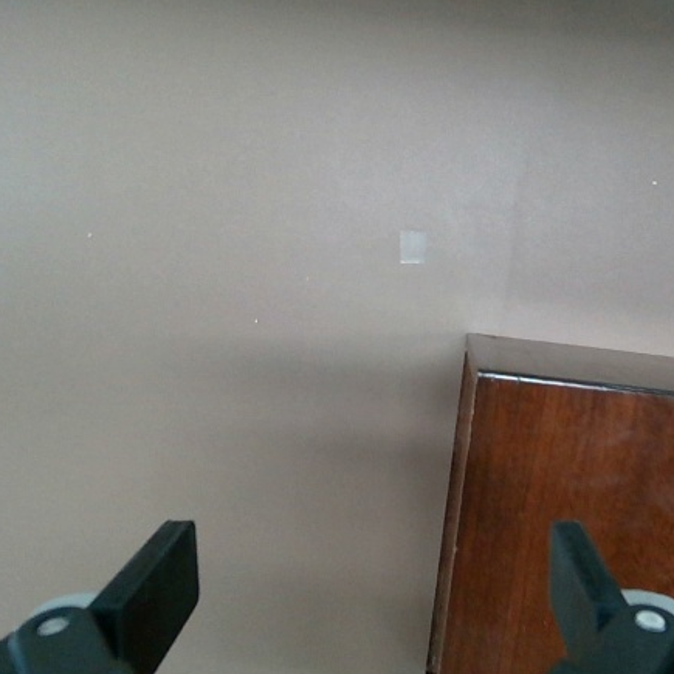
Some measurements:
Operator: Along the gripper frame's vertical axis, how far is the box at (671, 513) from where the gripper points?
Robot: Down: 7.4 centimetres
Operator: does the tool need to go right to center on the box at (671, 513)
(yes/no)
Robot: Yes
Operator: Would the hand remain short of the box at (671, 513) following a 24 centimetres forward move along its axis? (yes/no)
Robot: No
